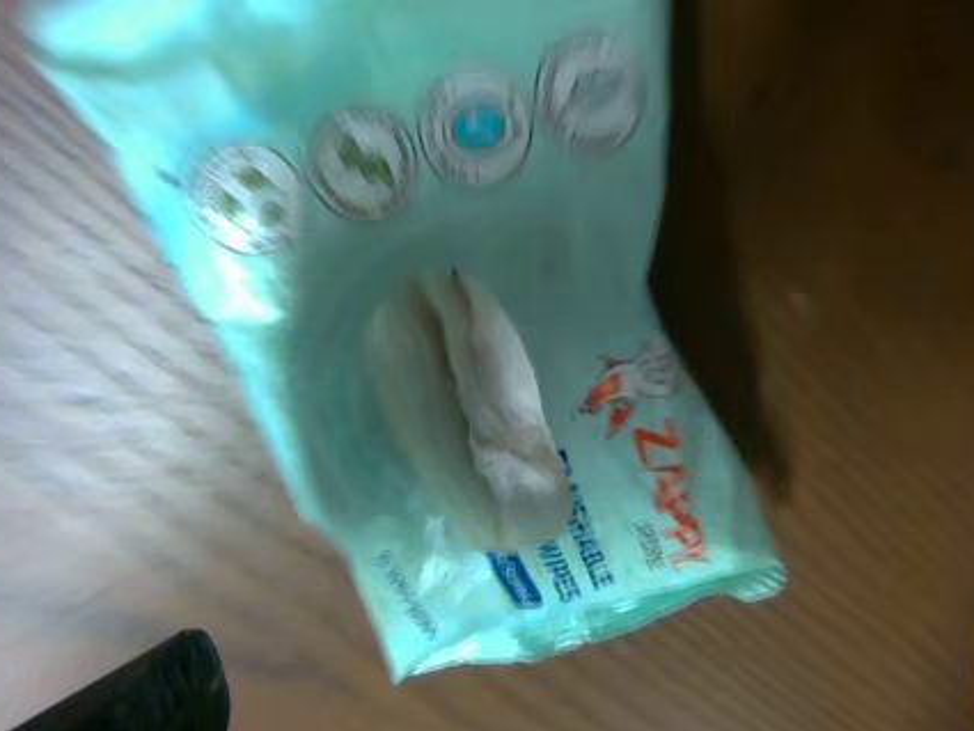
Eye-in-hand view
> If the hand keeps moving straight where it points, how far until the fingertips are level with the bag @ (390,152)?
2.5 cm along the approach axis.
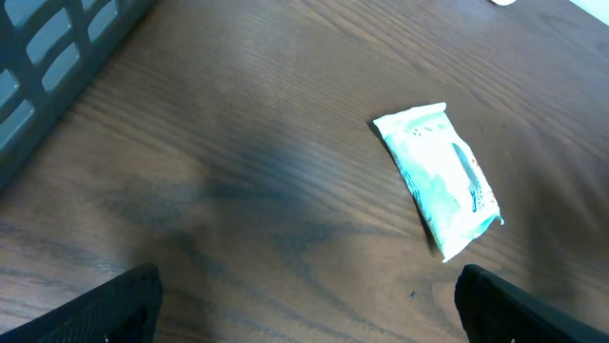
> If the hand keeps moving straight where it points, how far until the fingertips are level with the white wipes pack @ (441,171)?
14.9 cm along the approach axis.
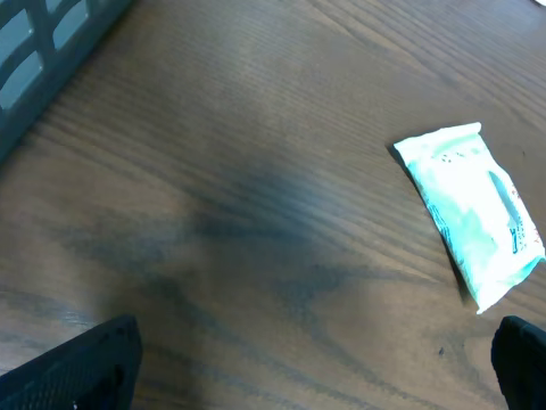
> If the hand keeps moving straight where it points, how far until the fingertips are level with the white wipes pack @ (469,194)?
15.4 cm along the approach axis.
